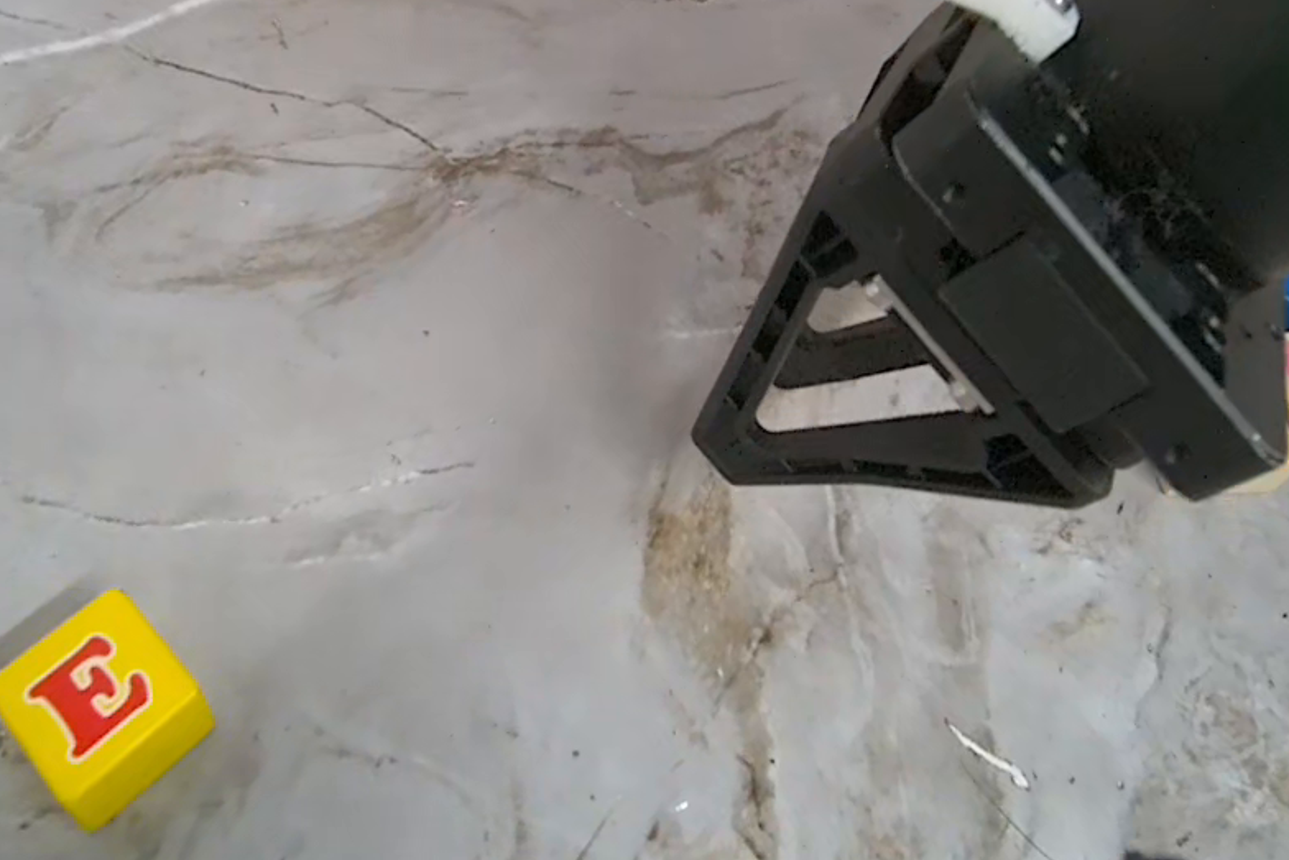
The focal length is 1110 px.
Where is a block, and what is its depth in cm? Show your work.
Position in the image: (102, 702)
Edge pixels: (45, 637), (157, 779)
Size in the image = sqrt((157 - 45)^2 + (779 - 637)^2) = 181 px
Physical size: about 3.3 cm
Depth = focal length * physical size / size in the image = 1110 * 3.3 / 181 = 20.2 cm
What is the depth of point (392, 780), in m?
0.222
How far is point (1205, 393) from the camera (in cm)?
14.8
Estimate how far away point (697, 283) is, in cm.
30.2
